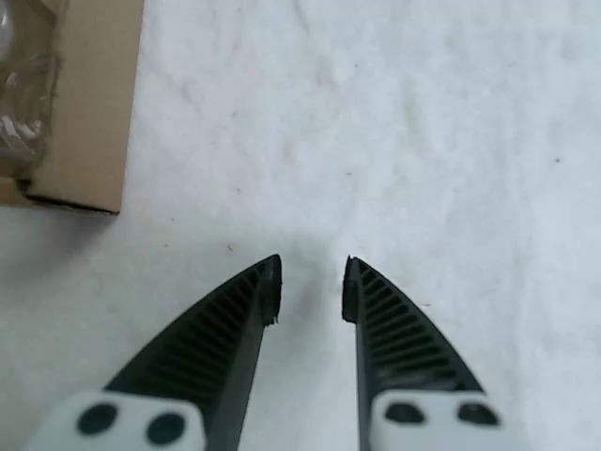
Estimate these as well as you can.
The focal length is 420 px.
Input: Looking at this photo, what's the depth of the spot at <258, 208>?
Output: 190 millimeters
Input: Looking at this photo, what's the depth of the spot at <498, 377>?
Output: 192 millimeters
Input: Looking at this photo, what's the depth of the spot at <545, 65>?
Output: 209 millimeters
